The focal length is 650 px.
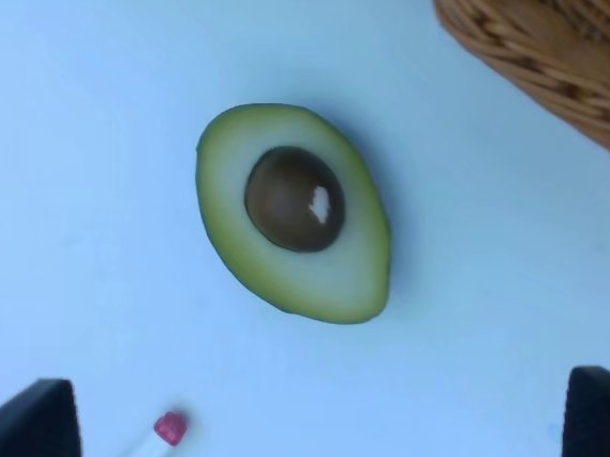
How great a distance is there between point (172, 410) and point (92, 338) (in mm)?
50

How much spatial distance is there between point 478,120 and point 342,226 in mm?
77

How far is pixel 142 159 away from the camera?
290mm

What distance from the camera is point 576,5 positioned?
25.3 centimetres

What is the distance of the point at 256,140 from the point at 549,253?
0.438 feet

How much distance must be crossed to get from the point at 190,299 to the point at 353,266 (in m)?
0.084

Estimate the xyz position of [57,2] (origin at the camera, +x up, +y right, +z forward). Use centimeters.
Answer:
(9.8, -10.7, 28.5)

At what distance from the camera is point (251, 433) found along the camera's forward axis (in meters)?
0.297

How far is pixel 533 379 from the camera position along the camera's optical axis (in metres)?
0.285

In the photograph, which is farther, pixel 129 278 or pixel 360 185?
pixel 129 278

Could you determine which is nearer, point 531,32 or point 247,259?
point 531,32

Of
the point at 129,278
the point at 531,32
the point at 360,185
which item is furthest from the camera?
the point at 129,278

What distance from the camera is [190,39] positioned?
0.282 m

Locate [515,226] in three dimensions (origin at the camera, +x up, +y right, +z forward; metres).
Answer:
(0.001, 0.090, 0.278)

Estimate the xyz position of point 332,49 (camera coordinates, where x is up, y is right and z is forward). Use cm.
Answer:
(7.6, 1.1, 27.7)

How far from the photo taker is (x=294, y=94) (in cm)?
28.0

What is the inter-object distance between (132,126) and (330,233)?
0.107 meters

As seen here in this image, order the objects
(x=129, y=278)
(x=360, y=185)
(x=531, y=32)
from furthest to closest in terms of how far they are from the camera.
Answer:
(x=129, y=278)
(x=360, y=185)
(x=531, y=32)

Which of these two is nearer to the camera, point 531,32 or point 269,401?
point 531,32

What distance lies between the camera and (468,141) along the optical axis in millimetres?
275

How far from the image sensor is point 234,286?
29.2 centimetres

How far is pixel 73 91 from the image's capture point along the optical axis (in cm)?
28.9
